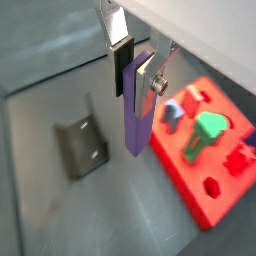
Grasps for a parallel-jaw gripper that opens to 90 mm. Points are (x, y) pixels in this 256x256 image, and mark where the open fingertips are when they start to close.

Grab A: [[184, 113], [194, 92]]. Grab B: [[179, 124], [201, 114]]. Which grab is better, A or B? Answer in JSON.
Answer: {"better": "A", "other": "slips"}

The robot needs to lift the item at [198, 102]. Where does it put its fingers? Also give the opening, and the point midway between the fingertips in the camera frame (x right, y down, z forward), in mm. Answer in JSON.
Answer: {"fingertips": [[180, 91], [201, 117]], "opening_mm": 76, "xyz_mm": [165, -46, 392]}

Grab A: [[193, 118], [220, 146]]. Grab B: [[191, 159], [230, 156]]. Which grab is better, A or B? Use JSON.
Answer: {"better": "A", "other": "slips"}

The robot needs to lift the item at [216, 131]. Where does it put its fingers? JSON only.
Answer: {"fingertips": [[190, 119], [220, 147]]}

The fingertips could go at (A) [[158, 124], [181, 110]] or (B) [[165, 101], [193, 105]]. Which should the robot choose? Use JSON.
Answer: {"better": "A", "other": "misses"}

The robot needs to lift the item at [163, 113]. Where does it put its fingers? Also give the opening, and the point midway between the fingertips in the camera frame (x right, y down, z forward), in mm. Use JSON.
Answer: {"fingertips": [[156, 115], [185, 120]], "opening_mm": 71, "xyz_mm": [110, -18, 374]}

